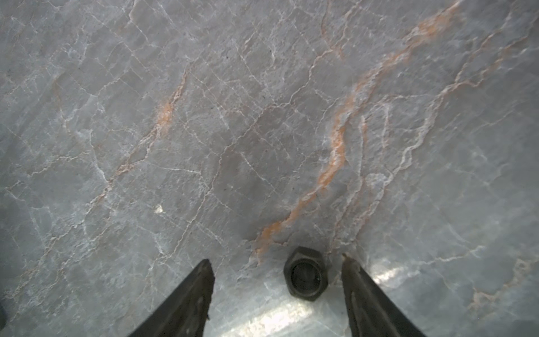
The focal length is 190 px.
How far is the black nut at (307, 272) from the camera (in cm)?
9.7
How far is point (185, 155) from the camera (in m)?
0.123
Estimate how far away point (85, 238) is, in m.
0.135
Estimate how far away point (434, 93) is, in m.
0.099
